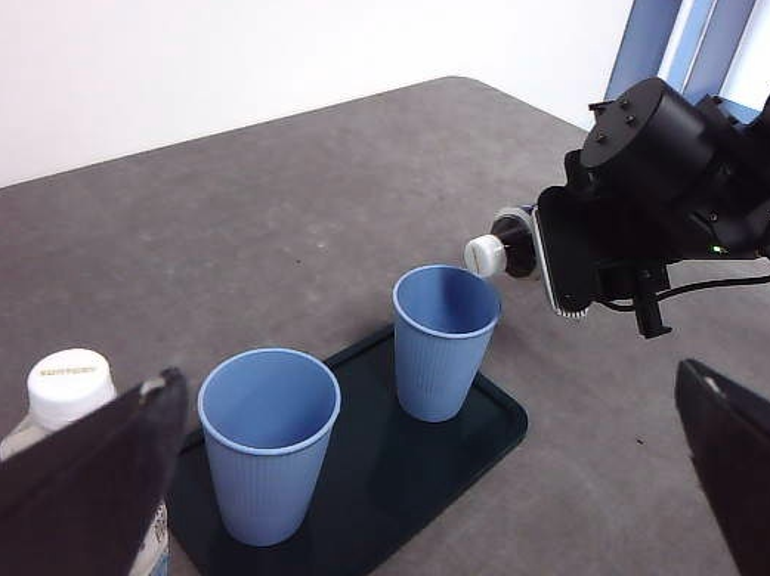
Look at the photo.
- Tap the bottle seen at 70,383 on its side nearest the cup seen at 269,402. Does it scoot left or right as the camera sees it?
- left
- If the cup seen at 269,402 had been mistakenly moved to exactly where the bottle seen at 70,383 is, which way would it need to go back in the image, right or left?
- right
